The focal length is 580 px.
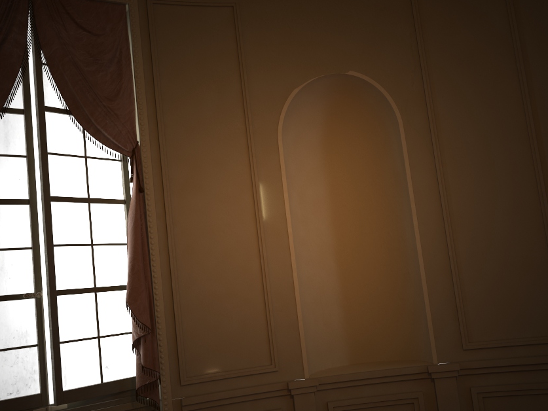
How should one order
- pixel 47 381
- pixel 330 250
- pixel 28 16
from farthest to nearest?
pixel 330 250
pixel 28 16
pixel 47 381

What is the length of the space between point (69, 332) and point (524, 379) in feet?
10.2

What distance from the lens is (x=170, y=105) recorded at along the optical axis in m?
4.27

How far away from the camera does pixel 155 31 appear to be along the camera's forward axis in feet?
14.2

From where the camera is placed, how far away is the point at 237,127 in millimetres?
4379

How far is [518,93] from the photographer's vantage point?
418 cm

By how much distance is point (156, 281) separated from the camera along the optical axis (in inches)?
157

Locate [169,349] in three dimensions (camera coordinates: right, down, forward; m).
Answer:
(-0.71, 0.98, 3.94)

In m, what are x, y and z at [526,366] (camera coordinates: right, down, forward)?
(1.74, 1.11, 3.95)

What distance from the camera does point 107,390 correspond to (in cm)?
386

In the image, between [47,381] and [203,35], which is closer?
[47,381]

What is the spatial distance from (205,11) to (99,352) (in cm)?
262

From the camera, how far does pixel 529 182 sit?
409cm

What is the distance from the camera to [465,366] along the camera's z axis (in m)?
4.04

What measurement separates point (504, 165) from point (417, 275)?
3.32ft

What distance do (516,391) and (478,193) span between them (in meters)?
1.41

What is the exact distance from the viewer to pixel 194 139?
4277 millimetres

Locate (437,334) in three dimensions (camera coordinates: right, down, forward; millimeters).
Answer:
(1181, 933, 4150)

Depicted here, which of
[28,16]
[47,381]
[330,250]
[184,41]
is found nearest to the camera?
[47,381]

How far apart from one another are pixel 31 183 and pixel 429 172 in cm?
281

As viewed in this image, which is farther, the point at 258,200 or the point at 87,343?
the point at 258,200

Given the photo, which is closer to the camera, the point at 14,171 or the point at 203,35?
the point at 14,171

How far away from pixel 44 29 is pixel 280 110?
1729 millimetres
